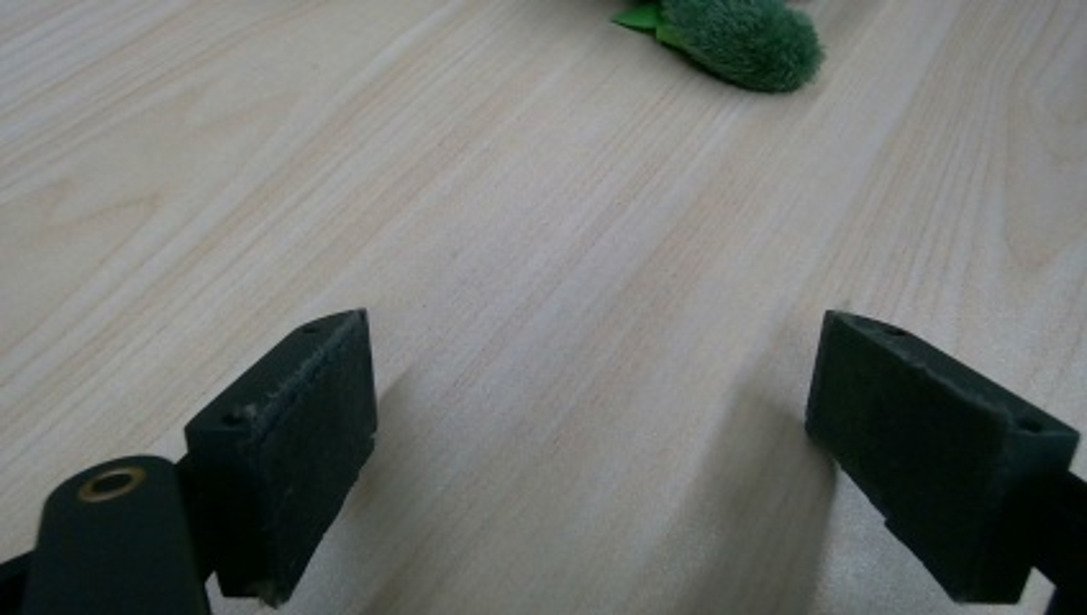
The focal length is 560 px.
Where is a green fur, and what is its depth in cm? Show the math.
Position in the image: (749, 39)
Endpoints: (683, 46), (819, 46)
Apparent size = 819 − 683 = 136 px
Actual size ≈ 3.2 cm
Depth = focal length × actual size / apparent size = 560 × 3.2 / 136 = 13.2 cm
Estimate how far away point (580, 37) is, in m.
0.15
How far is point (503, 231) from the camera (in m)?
0.12
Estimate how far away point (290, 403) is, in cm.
6.5
